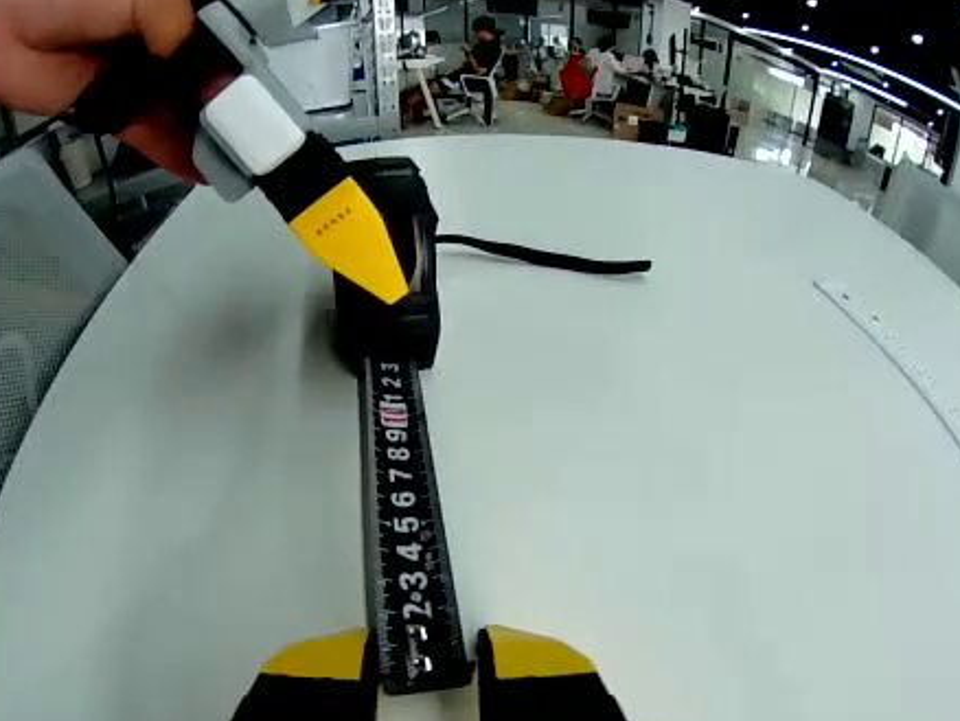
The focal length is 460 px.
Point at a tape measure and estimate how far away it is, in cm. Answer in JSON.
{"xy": [415, 614], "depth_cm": 11.7}
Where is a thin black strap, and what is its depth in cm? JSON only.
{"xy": [551, 259], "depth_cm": 28.0}
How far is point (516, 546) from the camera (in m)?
0.149
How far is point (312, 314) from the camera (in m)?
0.250
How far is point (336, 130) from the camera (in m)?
0.916
